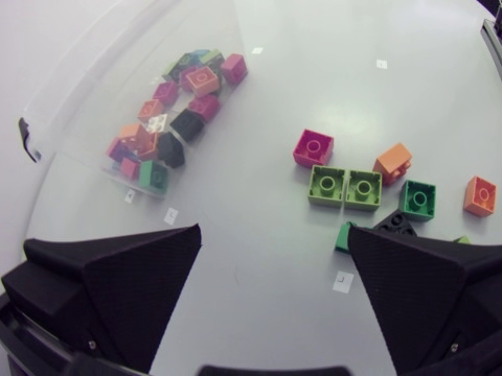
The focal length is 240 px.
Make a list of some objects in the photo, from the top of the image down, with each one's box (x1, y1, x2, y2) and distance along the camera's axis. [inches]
1. clear plastic bin: [24, 0, 248, 196], 6.7 in
2. magenta toy block: [221, 54, 248, 85], 11.7 in
3. magenta toy block: [186, 66, 221, 97], 10.0 in
4. magenta toy block: [153, 81, 178, 107], 8.2 in
5. magenta toy block: [188, 95, 220, 123], 11.0 in
6. magenta toy block: [137, 99, 164, 122], 7.9 in
7. orange toy block: [118, 123, 151, 151], 7.5 in
8. magenta toy block: [293, 130, 334, 168], 9.3 in
9. orange toy block: [137, 133, 160, 161], 8.4 in
10. magenta toy block: [107, 138, 130, 163], 6.9 in
11. orange toy block: [372, 143, 412, 186], 7.6 in
12. magenta toy block: [120, 158, 139, 180], 7.8 in
13. dark green toy block: [138, 161, 167, 194], 9.2 in
14. dark green toy block: [400, 180, 436, 221], 7.5 in
15. black toy block: [373, 210, 417, 236], 7.3 in
16. dark green toy block: [335, 221, 356, 254], 7.0 in

